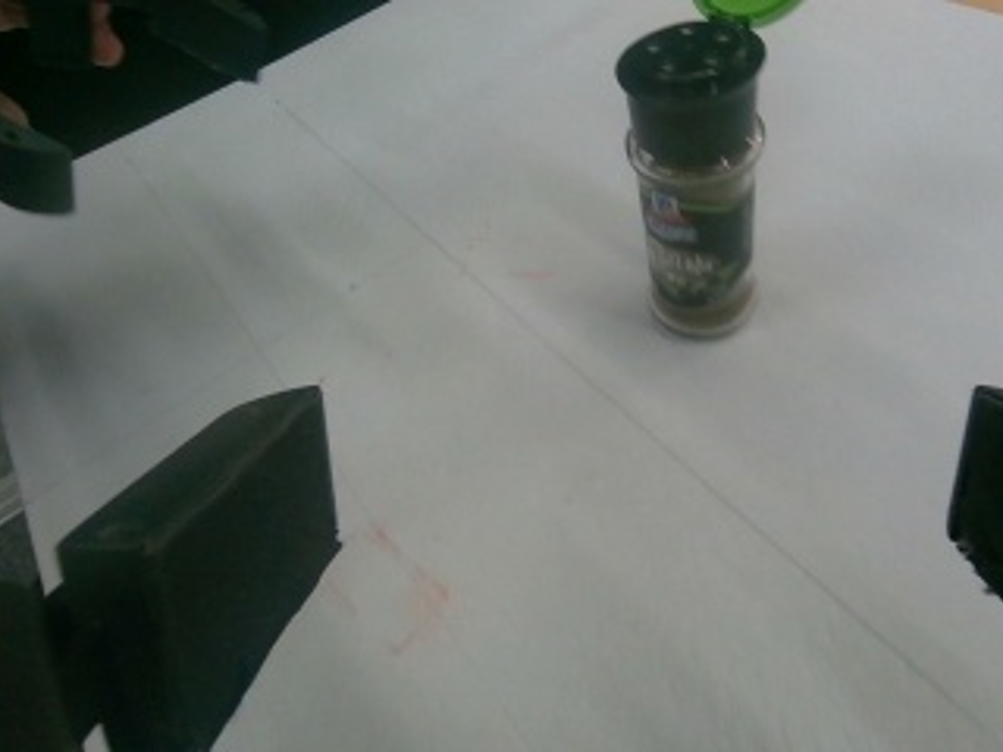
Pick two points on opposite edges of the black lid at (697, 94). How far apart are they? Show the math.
Physical size ≈ 3.4 cm
Endpoints: (628, 94), (753, 94)
Size in the image = 753 - 628 = 125 px
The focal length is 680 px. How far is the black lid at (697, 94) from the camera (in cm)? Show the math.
Depth = focal length · physical size / size in the image = 680 · 3.4 / 125 = 18.5 cm
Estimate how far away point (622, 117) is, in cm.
35.3
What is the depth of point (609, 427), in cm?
24.3
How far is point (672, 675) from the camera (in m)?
0.192
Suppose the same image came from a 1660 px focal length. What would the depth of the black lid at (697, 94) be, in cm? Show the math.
Depth = focal length · physical size / size in the image = 1660 · 3.4 / 125 = 45.2 cm
